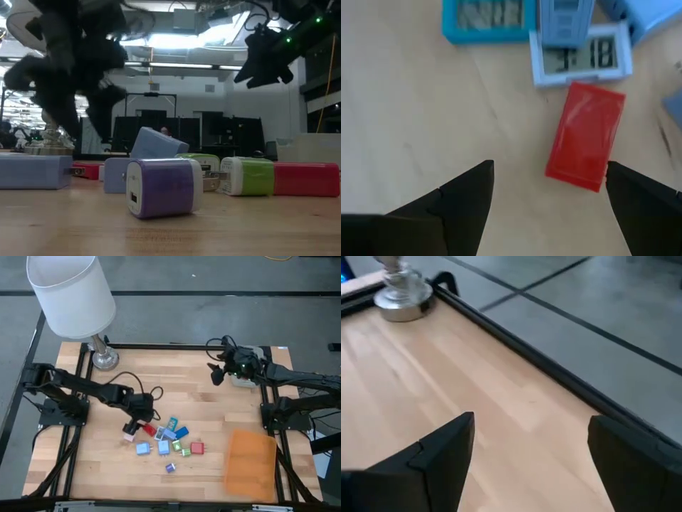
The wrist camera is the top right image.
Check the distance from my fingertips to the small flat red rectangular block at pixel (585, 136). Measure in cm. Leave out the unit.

3.8

